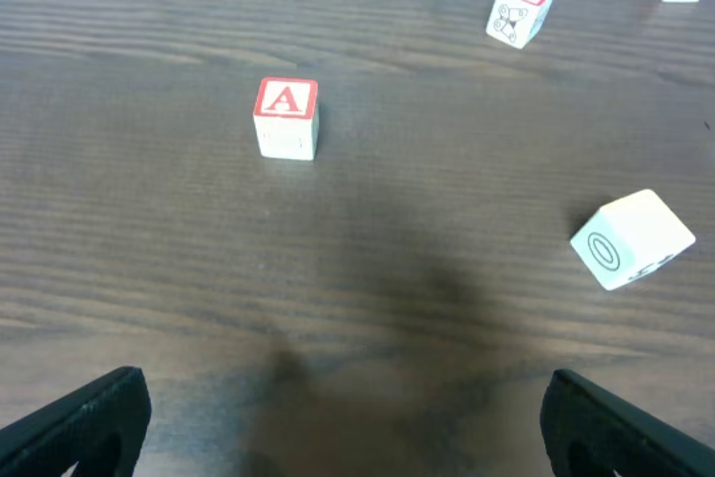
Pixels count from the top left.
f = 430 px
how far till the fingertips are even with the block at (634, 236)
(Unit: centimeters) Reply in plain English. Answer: The approach depth from the fingertips to the block at (634, 236) is about 9.4 cm.
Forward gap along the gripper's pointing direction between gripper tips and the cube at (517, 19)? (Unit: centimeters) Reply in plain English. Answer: To be level with the cube at (517, 19), the gripper must still advance 24.5 cm.
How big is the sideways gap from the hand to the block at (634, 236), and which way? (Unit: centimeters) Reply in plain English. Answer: The side offset from the fingertips to the block at (634, 236) works out to 12.6 cm right.
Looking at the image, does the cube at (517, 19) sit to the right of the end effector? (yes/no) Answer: yes
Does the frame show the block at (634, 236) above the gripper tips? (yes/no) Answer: Yes.
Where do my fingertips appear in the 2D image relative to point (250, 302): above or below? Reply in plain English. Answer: In the 2D image, the fingertips are below point (250, 302).
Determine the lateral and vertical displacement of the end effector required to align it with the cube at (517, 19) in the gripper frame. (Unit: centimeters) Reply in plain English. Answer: In gripper coordinates, pointing the fingers straight at the cube at (517, 19) calls for a shift of 11.5 cm right and 7.9 cm up.
